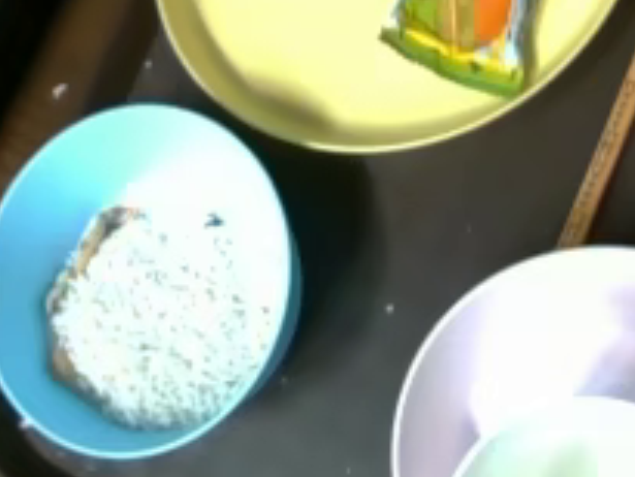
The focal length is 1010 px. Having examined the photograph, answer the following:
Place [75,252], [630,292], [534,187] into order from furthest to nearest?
[75,252] → [534,187] → [630,292]

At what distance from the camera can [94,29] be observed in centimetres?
41.6

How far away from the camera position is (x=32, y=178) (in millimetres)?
364

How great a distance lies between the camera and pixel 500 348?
0.31 metres

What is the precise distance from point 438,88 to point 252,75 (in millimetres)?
72

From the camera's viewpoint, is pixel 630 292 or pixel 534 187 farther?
pixel 534 187

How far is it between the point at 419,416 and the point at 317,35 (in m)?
0.15

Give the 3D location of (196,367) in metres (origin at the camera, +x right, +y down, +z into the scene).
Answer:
(-0.043, 0.044, 0.358)

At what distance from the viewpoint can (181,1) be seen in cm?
39.1

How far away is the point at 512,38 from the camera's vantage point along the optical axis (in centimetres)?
34.8

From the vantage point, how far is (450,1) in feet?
1.18

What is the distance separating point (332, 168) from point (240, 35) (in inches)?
2.64

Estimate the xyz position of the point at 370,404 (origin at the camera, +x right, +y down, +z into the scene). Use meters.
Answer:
(0.017, 0.056, 0.352)

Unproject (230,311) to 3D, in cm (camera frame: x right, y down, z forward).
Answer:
(-3.1, 2.5, 36.2)

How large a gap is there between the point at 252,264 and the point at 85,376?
73 millimetres

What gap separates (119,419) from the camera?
35.7cm

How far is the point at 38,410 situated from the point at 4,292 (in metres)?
0.05

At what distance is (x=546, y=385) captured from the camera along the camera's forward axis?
328mm

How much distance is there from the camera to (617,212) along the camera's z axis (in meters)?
0.34

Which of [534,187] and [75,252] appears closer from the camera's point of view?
[534,187]

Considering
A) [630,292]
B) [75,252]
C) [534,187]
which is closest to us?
[630,292]
